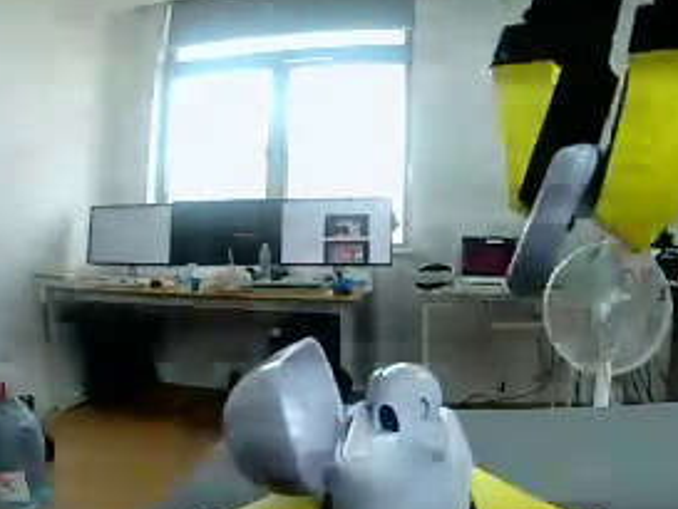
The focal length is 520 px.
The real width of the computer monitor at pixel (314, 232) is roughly 32.5 cm.
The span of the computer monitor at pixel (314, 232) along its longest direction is 55.0 cm.
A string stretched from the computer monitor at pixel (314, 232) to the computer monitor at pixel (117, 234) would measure 112.7 cm.
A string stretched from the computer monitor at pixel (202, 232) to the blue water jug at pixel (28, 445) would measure 144.6 cm.
